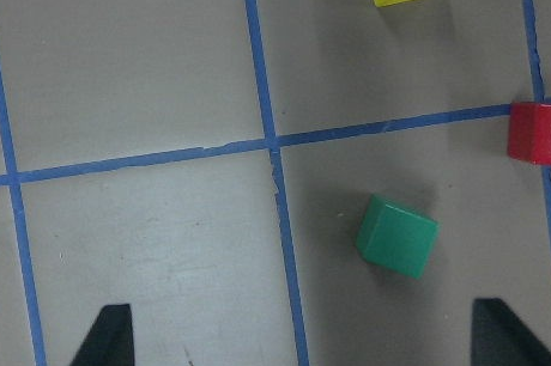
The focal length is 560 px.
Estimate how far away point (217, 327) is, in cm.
50.6
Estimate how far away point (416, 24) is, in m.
0.494
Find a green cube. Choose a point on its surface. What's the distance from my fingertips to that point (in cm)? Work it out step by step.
Where the fingertips would meet: at (297, 313), depth ~ 16.0 cm
Green cube: at (397, 237), depth ~ 44.8 cm
Ahead = object depth - fingertip depth = 44.8 - 16.0 = 28.8 cm
Right of the fingertips ~ 10.2 cm
Down from the fingertips ~ 4.2 cm
Total distance = sqrt(ahead**2 + right**2 + down**2) = sqrt(28.8**2 + 10.2**2 + 4.2**2) = 30.8 cm
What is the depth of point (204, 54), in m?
0.498
